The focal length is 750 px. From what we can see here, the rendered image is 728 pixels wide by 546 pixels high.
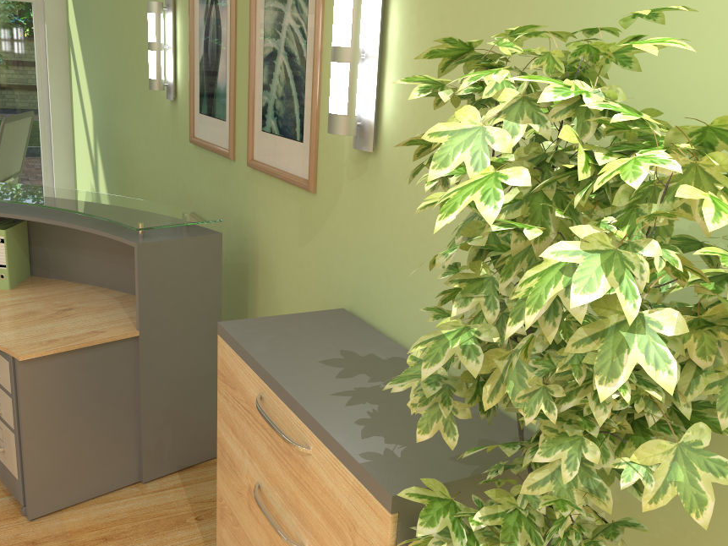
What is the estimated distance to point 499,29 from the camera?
184cm

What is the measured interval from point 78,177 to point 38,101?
89cm

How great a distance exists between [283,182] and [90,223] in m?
0.88

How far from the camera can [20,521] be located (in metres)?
2.94

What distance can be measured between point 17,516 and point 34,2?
6269mm

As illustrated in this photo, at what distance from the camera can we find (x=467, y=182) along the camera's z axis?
3.29 ft

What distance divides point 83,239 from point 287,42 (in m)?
1.41

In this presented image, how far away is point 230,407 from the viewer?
239 centimetres

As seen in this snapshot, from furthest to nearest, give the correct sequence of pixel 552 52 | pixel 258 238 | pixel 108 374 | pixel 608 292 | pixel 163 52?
pixel 163 52 → pixel 258 238 → pixel 108 374 → pixel 552 52 → pixel 608 292

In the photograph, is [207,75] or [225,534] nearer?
[225,534]

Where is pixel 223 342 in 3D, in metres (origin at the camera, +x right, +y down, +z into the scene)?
(-0.45, 0.22, 2.40)

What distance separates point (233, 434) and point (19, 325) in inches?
47.4

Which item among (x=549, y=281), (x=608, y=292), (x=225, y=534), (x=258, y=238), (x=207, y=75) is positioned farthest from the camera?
(x=207, y=75)

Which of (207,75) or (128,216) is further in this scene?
(207,75)

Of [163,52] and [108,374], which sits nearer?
[108,374]

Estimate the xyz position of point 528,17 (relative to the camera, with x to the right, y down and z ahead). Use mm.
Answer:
(381, -594, 1752)

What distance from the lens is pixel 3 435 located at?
299 cm

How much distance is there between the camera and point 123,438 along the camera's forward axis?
314 centimetres

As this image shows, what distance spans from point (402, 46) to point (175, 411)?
1.89 m

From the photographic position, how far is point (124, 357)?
3.06 metres

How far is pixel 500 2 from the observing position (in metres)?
1.83

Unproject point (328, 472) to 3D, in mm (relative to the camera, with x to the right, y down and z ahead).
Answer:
(-84, 474, 1770)

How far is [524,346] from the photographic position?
1.03 m
